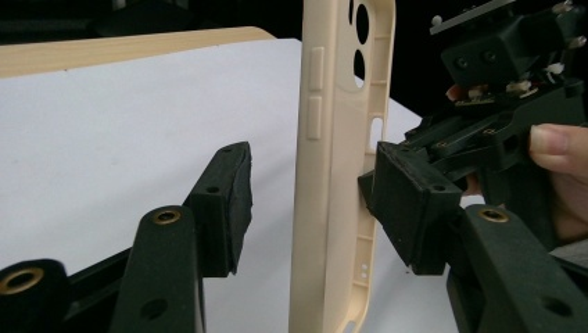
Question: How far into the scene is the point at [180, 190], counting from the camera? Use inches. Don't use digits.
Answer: ten inches

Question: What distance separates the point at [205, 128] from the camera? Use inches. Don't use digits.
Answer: twelve inches

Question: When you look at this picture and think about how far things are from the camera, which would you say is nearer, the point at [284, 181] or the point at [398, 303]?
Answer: the point at [398, 303]

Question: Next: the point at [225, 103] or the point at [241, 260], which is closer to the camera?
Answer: the point at [241, 260]

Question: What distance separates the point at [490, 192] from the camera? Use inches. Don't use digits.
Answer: seven inches

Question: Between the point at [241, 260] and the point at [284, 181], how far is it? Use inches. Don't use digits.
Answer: four inches

